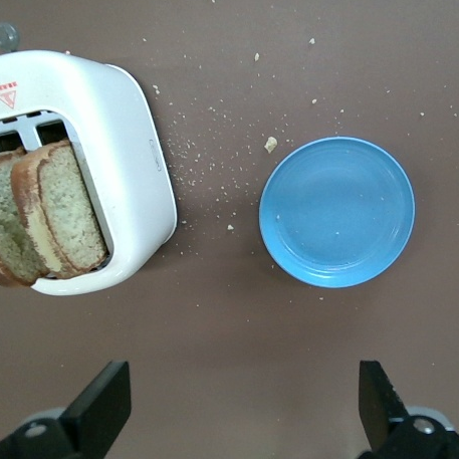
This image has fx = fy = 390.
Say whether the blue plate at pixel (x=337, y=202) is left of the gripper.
No.
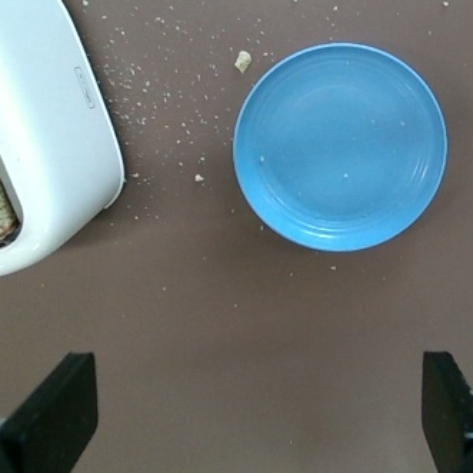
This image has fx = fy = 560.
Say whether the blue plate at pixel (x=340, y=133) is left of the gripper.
No.
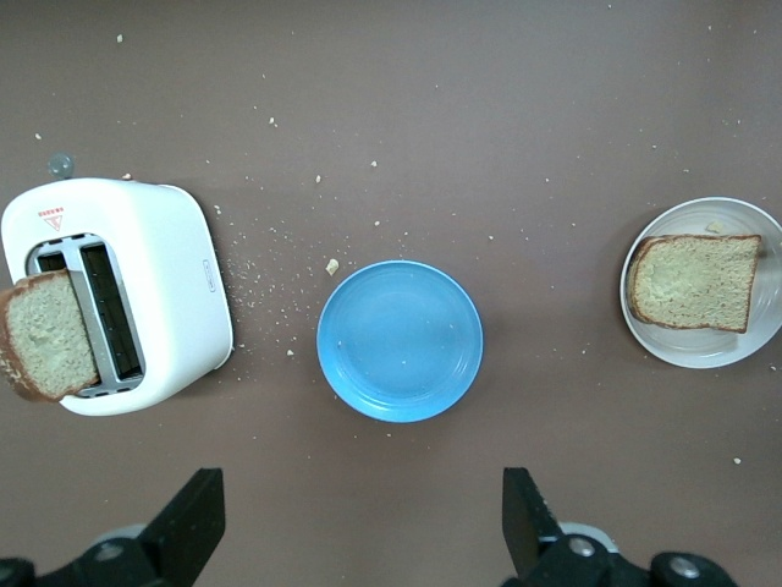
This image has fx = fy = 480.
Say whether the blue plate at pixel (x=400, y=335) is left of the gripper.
No.
